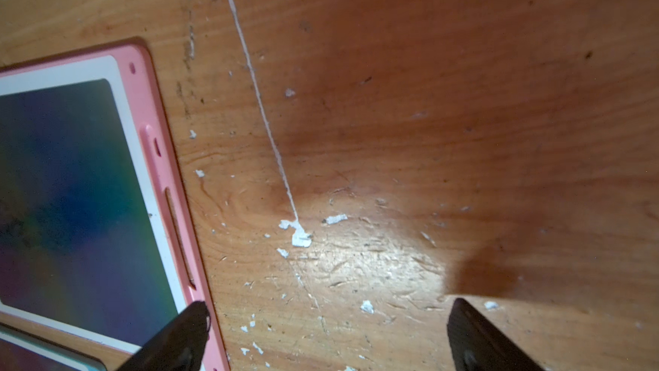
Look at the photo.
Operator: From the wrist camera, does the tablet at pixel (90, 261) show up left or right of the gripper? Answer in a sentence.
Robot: For alignment with the tablet at pixel (90, 261), the direction of travel is left.
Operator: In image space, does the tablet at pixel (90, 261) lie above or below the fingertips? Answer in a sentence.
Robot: The tablet at pixel (90, 261) appears above the fingertips in the camera image.
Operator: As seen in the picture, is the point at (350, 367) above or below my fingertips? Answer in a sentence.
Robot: The point at (350, 367) appears below the fingertips in the picture.
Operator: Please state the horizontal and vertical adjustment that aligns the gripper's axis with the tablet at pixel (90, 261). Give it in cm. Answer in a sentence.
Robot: The sideways and vertical offset from the gripper's axis to the tablet at pixel (90, 261) is 17.2 centimetres to the left and 4.6 centimetres down.
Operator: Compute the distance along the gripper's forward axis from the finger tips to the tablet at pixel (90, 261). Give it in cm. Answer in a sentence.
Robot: For the fingertips to be even with the tablet at pixel (90, 261), the arm must advance 6.9 centimetres.
